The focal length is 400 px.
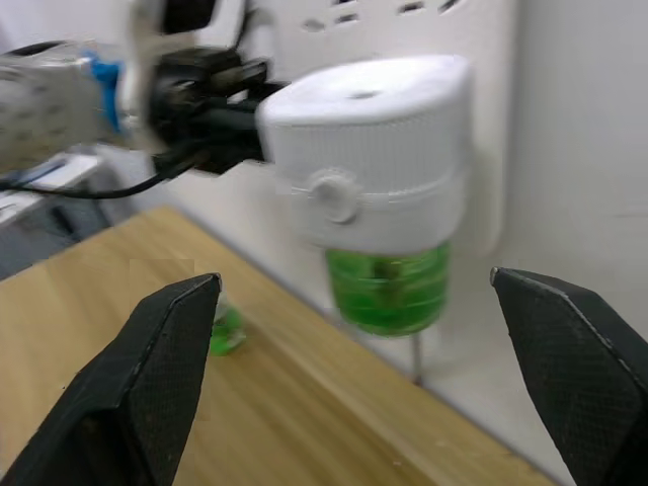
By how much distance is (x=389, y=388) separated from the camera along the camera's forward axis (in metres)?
0.332

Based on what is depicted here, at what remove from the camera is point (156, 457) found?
64 mm

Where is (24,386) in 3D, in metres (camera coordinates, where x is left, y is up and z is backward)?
(0.289, -0.134, -0.374)

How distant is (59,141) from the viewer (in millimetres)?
206

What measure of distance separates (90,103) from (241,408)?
0.821ft

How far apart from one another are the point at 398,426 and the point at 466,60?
26.1 cm

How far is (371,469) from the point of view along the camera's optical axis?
0.283m

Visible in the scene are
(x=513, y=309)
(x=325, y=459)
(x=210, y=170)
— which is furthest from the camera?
(x=325, y=459)

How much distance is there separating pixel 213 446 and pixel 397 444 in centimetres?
14.2

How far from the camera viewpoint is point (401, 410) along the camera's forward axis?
0.316m

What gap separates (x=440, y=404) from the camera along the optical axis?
31.7 cm

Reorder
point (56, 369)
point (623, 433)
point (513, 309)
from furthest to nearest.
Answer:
point (56, 369), point (513, 309), point (623, 433)

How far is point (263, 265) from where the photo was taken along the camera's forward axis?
489 millimetres

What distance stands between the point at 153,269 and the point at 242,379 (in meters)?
0.224

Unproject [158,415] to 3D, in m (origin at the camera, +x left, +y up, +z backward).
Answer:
(0.028, -0.028, -0.065)

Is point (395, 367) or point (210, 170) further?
point (395, 367)

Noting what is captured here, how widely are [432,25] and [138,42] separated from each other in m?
0.129

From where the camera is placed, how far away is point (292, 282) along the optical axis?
0.453 metres

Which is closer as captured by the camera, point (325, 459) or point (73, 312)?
point (325, 459)

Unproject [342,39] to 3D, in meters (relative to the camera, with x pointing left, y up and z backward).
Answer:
(-0.009, 0.107, -0.203)

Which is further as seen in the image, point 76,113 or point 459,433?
point 459,433

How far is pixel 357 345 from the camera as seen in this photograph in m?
0.370

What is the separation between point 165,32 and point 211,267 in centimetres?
34.0
